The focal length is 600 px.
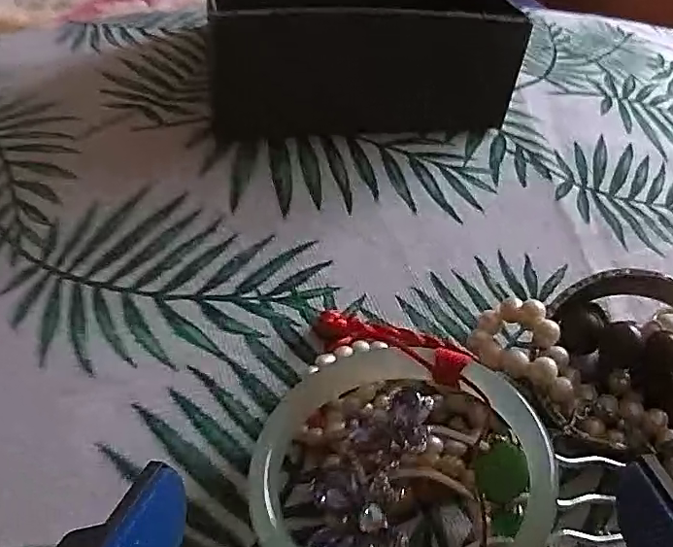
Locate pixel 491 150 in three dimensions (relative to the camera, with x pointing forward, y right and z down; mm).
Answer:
(249, 66, -54)

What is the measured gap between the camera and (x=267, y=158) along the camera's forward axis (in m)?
0.231

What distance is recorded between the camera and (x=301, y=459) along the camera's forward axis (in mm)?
148

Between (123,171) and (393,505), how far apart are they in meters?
0.161

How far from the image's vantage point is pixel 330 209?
0.214 meters

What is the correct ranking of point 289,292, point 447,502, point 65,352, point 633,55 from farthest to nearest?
point 633,55, point 289,292, point 65,352, point 447,502

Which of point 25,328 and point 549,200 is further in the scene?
point 549,200

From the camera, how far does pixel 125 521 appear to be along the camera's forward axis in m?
0.090

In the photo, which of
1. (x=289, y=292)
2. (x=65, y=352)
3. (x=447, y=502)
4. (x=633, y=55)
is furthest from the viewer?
(x=633, y=55)

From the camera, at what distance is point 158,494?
0.103m

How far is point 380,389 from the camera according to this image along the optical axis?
0.149m

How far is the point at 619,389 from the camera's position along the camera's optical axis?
0.154 meters

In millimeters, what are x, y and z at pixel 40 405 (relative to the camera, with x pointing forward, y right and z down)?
(151, -84, 36)

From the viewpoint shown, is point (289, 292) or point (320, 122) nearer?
point (289, 292)

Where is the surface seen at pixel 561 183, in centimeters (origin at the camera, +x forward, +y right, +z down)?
(23.8, 9.4, -3.9)

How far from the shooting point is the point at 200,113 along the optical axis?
25.1 cm

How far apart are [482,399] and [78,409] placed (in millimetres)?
108

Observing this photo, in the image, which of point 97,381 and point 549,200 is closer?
point 97,381

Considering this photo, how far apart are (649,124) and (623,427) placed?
8.15 inches

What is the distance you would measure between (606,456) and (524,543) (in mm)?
49

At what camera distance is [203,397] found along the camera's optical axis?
0.158 m

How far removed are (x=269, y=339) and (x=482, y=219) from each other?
3.72 inches

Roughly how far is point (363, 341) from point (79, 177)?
13.2cm
